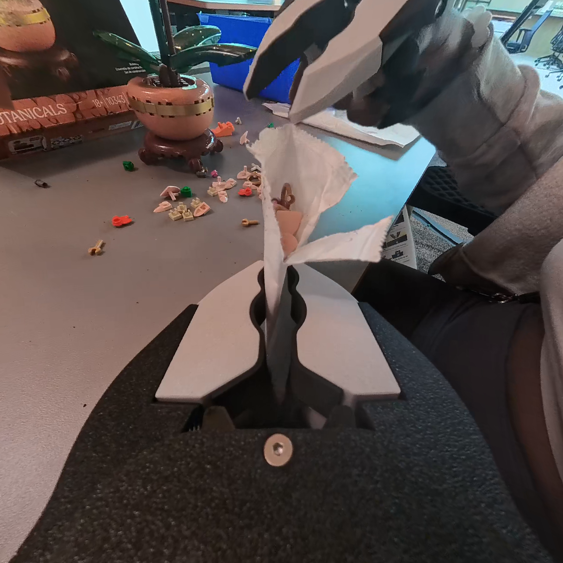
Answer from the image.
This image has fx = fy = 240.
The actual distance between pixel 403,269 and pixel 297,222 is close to 30.5 cm.
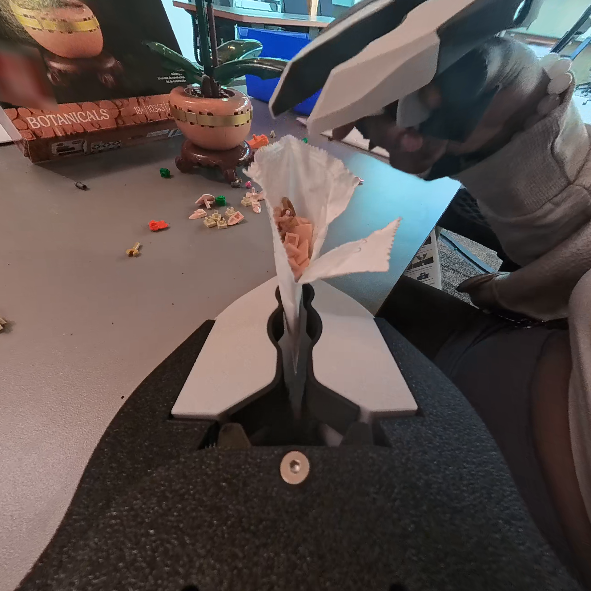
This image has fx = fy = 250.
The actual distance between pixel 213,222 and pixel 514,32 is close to 562.8 cm.
